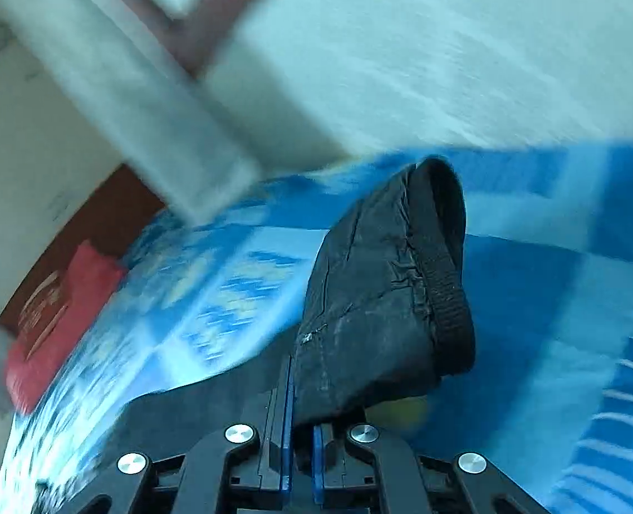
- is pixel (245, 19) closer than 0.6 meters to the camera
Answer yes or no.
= Yes
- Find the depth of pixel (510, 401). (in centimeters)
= 11.0
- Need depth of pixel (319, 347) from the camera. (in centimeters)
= 9.1
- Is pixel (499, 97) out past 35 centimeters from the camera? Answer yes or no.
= No
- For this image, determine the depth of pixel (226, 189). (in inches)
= 19.9
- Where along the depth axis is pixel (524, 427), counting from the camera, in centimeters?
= 9.8
